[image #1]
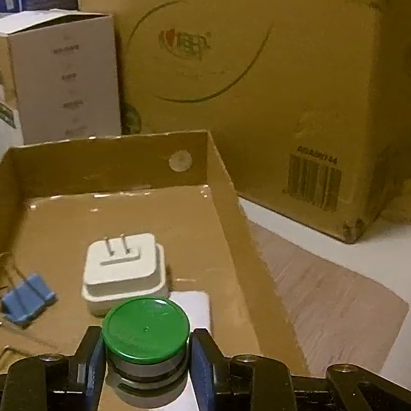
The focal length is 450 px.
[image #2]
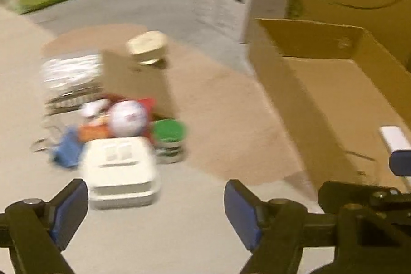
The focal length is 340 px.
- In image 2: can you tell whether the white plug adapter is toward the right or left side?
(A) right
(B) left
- B
